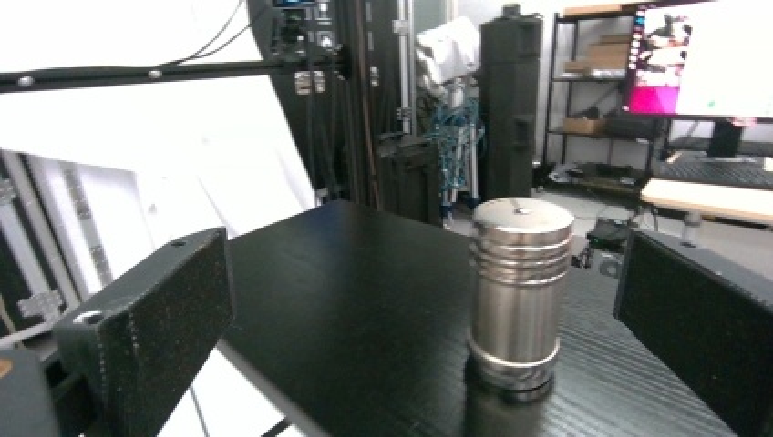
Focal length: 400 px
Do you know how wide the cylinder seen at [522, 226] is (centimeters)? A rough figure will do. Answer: ~3 cm
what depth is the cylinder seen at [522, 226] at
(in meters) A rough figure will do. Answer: ~0.16 m
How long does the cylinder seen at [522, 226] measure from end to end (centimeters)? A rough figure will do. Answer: ~9 cm
